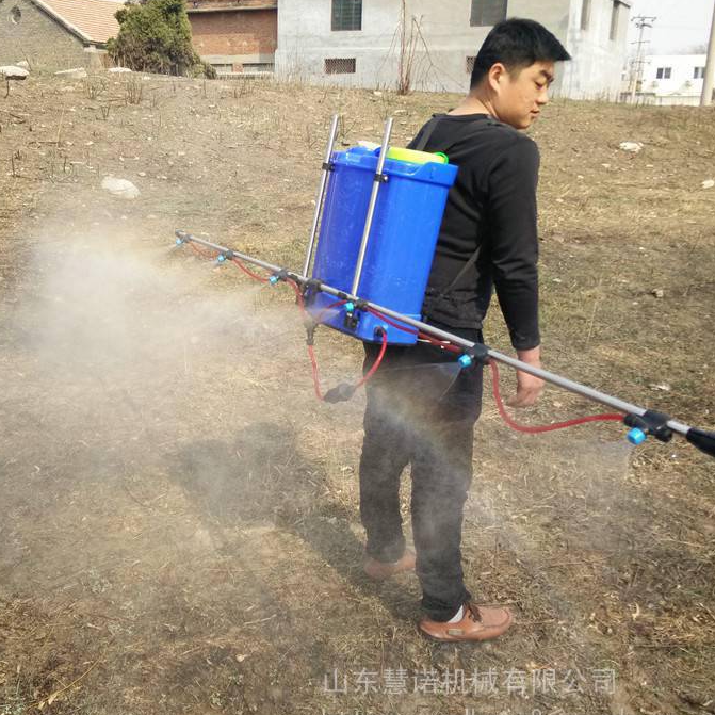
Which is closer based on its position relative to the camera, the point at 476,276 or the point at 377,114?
the point at 476,276

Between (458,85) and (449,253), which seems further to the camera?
(458,85)

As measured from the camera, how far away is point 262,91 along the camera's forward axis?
36.4 feet

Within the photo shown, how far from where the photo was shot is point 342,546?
2794 millimetres

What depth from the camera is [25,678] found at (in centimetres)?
210

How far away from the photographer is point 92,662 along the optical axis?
7.10 ft

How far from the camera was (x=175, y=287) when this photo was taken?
5.59 meters

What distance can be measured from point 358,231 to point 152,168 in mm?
6617

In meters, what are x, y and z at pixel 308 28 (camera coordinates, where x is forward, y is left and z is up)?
(28.09, 1.89, 12.73)

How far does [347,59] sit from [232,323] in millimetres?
25185

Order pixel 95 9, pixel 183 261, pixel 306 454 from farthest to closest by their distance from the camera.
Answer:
pixel 95 9, pixel 183 261, pixel 306 454

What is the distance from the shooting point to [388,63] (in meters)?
26.2

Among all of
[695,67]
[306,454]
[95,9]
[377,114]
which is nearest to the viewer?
[306,454]

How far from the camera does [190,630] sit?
7.58 feet

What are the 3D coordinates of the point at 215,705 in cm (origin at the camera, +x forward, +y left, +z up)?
(204, 40, -97)

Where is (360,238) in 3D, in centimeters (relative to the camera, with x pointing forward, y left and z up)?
(202, -1, 33)

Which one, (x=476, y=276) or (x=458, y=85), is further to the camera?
(x=458, y=85)

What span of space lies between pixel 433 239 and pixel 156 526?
64.3 inches

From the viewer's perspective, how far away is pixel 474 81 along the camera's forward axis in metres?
2.07

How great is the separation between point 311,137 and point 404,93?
3.35 m

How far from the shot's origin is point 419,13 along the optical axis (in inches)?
1083

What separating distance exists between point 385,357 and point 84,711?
4.25 ft

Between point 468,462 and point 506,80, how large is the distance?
1.11 meters
